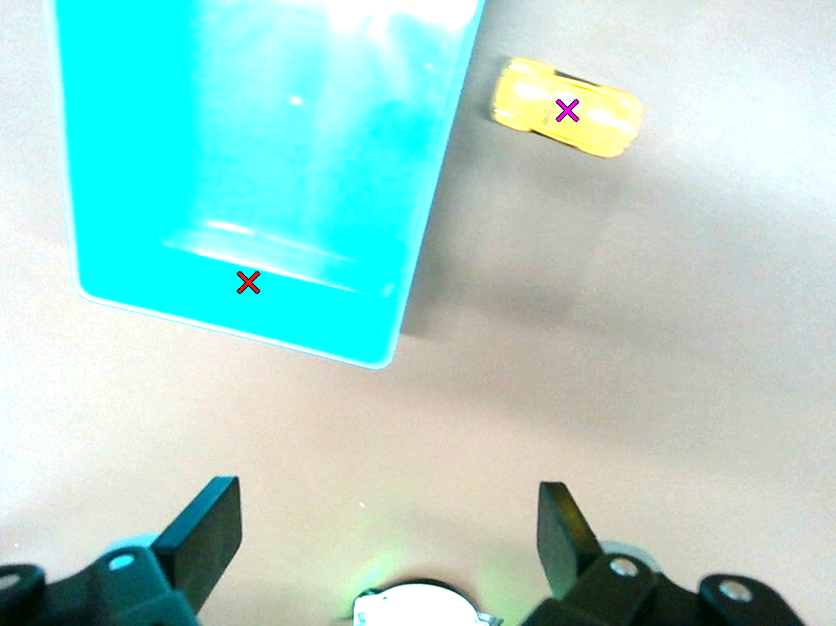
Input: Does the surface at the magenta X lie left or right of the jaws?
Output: right
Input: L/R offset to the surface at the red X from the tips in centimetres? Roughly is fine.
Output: left: 14 centimeters
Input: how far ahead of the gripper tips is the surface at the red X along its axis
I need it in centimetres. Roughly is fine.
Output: 29 centimeters
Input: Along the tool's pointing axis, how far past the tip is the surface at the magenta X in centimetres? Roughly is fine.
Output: 22 centimeters
